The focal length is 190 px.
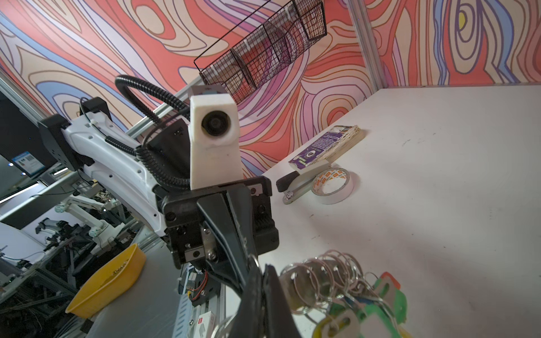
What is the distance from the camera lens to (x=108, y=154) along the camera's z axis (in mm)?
297

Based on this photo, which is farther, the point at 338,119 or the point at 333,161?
the point at 338,119

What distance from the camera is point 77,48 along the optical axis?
1.827ft

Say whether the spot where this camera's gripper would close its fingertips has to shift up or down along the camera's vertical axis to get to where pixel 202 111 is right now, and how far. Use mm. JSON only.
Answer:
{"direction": "up", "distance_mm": 87}

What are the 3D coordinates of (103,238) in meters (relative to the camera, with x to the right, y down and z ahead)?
(-0.879, 0.375, 1.068)

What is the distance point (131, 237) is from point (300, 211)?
1.09 metres

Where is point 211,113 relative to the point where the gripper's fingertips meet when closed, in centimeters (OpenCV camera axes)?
(-3.3, -8.6, 3.8)

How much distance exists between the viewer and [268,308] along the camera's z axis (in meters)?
0.07

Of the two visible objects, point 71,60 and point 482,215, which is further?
point 71,60

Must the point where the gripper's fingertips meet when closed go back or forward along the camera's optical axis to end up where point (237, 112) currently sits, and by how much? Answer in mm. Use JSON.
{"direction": "forward", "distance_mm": 44}

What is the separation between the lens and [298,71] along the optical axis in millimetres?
680

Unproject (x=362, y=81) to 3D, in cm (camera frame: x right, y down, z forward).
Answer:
(39.5, -31.1, 72.5)

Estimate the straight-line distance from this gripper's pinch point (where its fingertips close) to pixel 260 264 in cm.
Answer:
33.2

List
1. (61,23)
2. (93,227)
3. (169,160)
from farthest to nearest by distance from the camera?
(93,227) → (61,23) → (169,160)

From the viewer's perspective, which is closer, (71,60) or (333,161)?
(333,161)

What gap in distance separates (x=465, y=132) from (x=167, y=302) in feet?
2.39

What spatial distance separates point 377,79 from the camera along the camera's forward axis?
71.2 centimetres

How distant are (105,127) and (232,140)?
297mm

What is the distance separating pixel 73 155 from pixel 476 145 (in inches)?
27.00

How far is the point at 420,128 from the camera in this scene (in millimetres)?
433

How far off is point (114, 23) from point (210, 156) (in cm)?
66.6

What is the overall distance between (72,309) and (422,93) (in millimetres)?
1203

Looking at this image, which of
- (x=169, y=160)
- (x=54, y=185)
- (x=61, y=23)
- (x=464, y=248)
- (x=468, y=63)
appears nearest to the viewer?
(x=169, y=160)

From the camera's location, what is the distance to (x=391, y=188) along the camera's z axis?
0.36m

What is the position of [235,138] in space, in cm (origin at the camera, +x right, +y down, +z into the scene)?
(-1.9, -2.1, 14.8)

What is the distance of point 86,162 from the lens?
327 millimetres

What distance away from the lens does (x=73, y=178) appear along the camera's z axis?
2.502 ft
